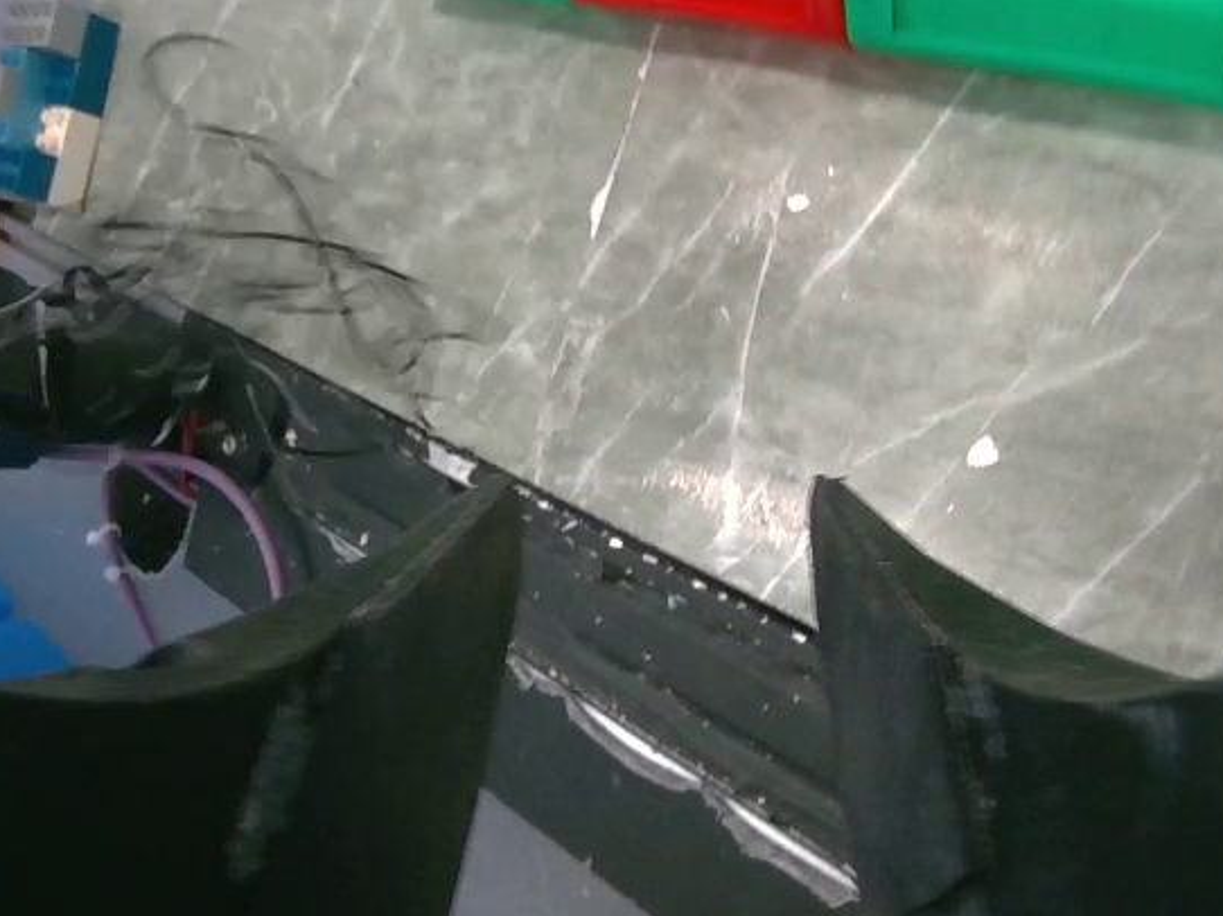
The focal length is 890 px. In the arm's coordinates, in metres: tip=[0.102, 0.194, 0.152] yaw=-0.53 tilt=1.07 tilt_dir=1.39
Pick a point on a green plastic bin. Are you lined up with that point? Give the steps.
Green plastic bin: pixel (1165, 19)
Where the gripper would land if lowered vertically: (935, 486)
Error right in the picture ≈ 0.072 m
Error up in the picture ≈ 0.115 m
Picture right, in the arm's axes = (cos(yaw), sin(yaw)) = (cos(-0.53), sin(-0.53)) = (0.863, -0.506)
Picture up, in the arm's axes = (-sin(yaw), cos(yaw)) = (0.506, 0.863)
Move = error right × picture right + error up × picture up = 0.072 × (0.863, -0.506) + 0.115 × (0.506, 0.863) = (0.120, 0.063) m
Target = tip + move = (0.102, 0.194) + (0.120, 0.063) = (0.222, 0.257) m
Length of the move = √(0.120² + 0.063²) = 0.136 m
Lined up (within 0.02 m)? 0.136 ≥ 0.02, so no
